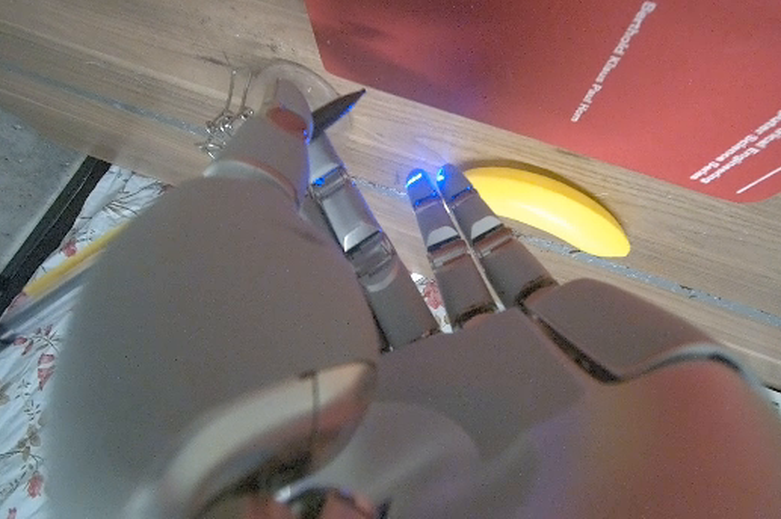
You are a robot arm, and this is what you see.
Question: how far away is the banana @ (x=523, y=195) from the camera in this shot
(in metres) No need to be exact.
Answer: 0.25 metres

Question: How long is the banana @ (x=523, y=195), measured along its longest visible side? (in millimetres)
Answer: 140 millimetres

